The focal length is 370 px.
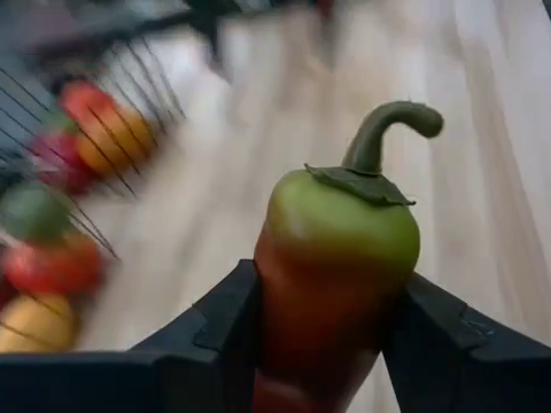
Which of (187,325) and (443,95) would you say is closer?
(187,325)

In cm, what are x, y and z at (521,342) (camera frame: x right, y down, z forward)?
(4.1, 2.2, 6.0)

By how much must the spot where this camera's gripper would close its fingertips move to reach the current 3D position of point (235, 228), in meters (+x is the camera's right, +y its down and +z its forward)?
(-0.052, 0.002, 0.262)

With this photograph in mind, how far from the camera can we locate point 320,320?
3.28 inches

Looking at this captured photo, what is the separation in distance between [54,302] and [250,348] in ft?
1.108

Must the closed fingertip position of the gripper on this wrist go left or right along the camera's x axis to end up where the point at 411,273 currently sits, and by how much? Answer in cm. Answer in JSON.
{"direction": "right", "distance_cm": 1.8}

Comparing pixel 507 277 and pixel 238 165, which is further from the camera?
pixel 238 165

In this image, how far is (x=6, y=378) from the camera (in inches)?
1.41

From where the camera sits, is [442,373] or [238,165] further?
[238,165]

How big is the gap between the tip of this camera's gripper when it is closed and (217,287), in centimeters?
3.5

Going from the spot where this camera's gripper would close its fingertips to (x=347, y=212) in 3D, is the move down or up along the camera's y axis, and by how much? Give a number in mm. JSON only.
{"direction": "up", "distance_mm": 19}

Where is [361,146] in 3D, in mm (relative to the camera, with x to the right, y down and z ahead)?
(20, -14, 89)

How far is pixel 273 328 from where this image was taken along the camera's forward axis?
89 millimetres

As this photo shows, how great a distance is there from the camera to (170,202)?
0.423 metres

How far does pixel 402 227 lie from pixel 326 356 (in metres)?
0.035

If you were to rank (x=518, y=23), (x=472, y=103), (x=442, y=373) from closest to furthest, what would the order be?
(x=442, y=373) < (x=472, y=103) < (x=518, y=23)

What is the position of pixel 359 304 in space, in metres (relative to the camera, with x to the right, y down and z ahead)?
(0.019, 0.022, 0.081)

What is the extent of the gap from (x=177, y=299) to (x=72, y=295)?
12.1 cm

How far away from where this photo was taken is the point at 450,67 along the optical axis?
1.348ft

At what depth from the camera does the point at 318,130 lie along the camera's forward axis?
0.417 m

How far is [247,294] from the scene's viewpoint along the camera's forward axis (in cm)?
8.1

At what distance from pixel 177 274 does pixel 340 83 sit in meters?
0.294

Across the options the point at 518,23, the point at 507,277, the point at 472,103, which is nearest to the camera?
the point at 507,277

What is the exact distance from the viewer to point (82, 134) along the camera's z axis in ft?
1.505

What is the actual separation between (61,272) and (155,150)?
0.198 m

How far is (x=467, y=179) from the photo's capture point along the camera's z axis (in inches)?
12.66
